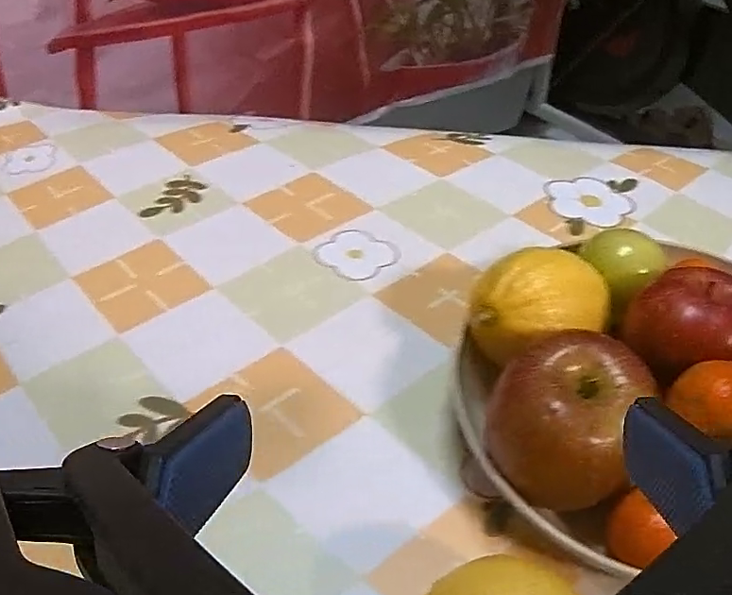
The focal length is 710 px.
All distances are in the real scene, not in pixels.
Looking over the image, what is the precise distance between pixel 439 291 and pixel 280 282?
0.081m

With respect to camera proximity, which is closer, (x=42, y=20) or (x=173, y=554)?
(x=173, y=554)

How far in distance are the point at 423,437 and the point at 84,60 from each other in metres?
0.666

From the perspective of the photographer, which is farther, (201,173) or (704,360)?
(201,173)

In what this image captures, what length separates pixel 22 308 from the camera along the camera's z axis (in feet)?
1.102

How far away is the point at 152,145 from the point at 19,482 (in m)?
0.403

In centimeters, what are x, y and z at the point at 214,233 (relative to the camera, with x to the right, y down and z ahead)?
(-8.5, -3.5, 38.9)

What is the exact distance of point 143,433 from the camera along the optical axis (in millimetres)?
284

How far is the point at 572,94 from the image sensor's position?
1434 mm

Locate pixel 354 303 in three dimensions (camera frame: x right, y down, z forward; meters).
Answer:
(-0.006, 0.003, 0.350)

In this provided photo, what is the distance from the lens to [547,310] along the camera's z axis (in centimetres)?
26.8

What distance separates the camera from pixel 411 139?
1.572 feet

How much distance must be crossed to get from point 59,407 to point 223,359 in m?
0.079

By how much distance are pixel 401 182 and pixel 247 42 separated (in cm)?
54.3

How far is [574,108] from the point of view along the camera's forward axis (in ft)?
4.728

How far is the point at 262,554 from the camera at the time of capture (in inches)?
9.67

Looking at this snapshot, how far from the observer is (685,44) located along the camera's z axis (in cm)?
119.3

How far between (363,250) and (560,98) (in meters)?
1.218

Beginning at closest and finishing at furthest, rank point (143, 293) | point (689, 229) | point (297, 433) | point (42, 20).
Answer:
point (297, 433), point (143, 293), point (689, 229), point (42, 20)

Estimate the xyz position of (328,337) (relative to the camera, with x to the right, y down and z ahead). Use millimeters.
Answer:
(-18, 19, 331)

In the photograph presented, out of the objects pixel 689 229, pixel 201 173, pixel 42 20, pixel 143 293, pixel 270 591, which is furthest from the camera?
pixel 42 20

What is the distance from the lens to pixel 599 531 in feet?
0.792

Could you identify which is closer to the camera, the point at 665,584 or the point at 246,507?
the point at 665,584
